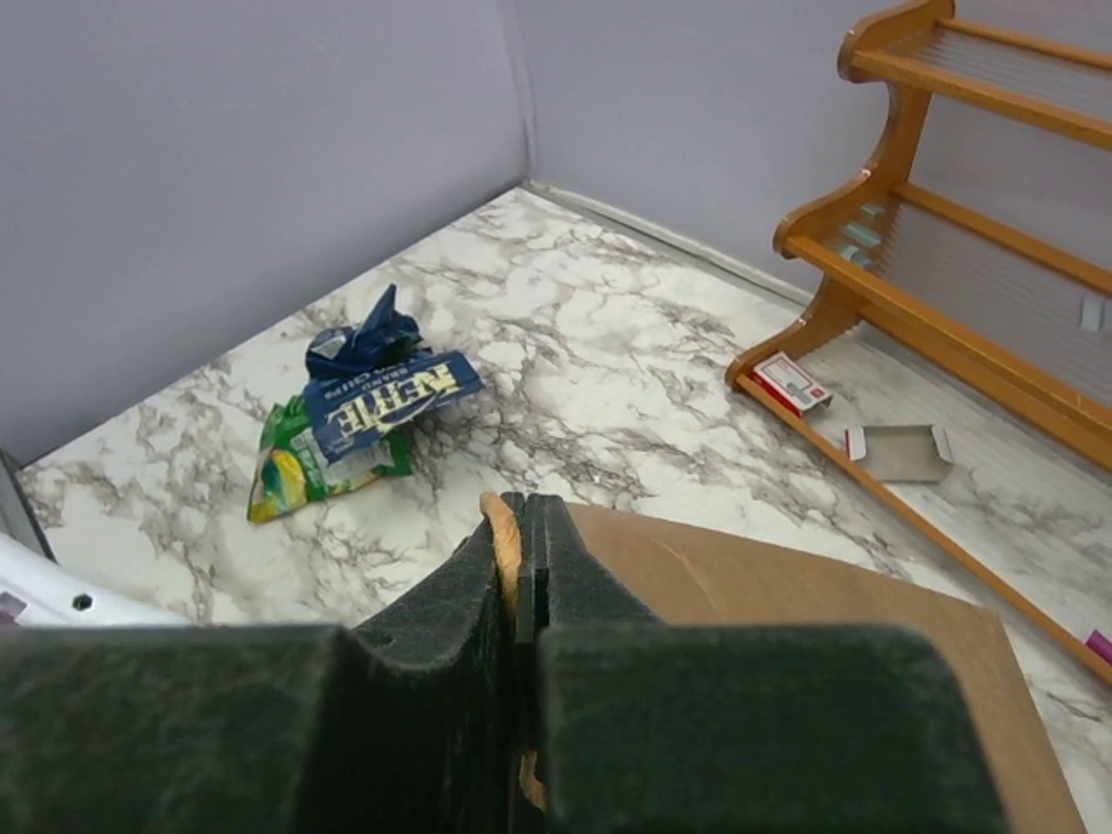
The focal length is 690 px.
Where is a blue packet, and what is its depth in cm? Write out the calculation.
Pixel: (365, 407)
Opposite edges: (313, 424), (465, 359)
Size in the image = √((465 − 313)² + (424 − 359)²) = 165 px
Physical size ≈ 14.1 cm
Depth = focal length × physical size ÷ size in the image = 690 × 14.1 ÷ 165 = 59.0 cm
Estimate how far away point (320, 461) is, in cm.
62.8
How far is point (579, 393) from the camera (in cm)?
69.0
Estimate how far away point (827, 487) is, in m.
0.58
